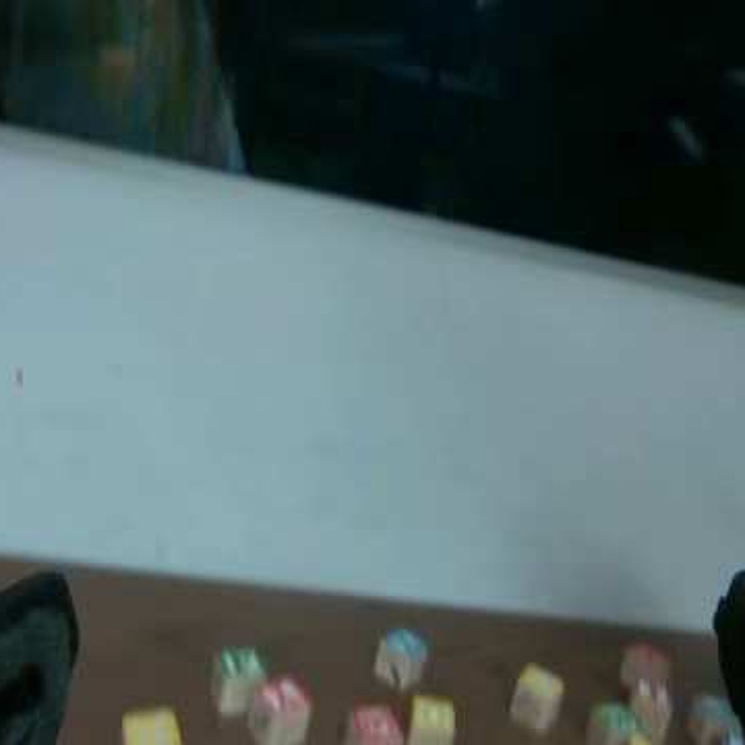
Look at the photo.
Looking at the gripper, is the cube at (284, 704) off to its left or its right? left
Determine the axial distance between the fingertips and the cube at (284, 704). Measure in centimeters. 23.7 centimeters
